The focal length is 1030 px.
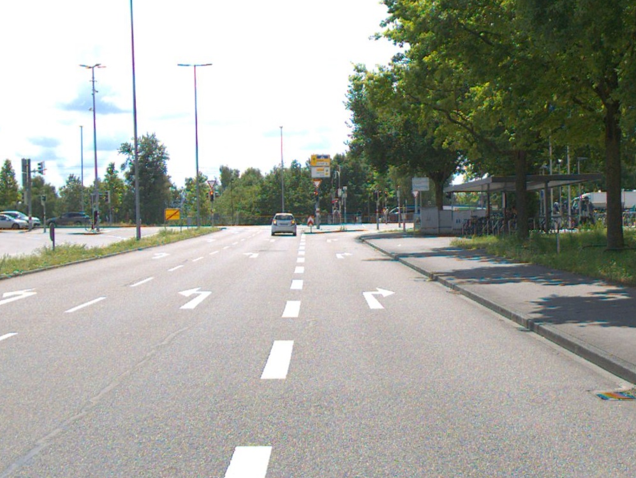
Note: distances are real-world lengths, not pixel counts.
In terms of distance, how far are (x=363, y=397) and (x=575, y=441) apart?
230 cm

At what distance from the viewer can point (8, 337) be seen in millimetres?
13817

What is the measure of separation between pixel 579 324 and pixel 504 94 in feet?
54.1

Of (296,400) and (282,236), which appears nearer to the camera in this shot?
(296,400)

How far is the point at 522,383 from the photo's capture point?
9.65 m

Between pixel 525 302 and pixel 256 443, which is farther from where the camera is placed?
pixel 525 302

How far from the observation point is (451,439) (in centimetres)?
729

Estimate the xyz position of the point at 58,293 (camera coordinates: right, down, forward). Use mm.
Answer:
(-5338, 1061, 21658)

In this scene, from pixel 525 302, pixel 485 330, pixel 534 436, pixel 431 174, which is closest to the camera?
pixel 534 436

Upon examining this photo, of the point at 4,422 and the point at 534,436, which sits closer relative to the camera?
the point at 534,436

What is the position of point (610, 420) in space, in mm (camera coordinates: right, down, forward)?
(2257, 1335, 7838)

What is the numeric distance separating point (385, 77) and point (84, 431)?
32347 millimetres

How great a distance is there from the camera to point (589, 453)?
6844 mm

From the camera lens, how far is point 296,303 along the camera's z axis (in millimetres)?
18621

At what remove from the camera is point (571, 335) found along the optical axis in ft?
40.8

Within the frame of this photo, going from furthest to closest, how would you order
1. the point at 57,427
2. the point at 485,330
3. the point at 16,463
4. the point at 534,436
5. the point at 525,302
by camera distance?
the point at 525,302, the point at 485,330, the point at 57,427, the point at 534,436, the point at 16,463

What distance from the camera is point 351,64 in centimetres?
4030

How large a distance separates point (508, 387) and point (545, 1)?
974 centimetres

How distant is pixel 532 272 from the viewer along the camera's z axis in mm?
24066

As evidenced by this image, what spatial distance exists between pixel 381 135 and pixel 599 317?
47.4m

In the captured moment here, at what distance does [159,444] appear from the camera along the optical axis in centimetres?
725

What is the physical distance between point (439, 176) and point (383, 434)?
57.9 m

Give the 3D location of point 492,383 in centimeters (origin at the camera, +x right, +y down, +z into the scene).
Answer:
(165, 130, 970)
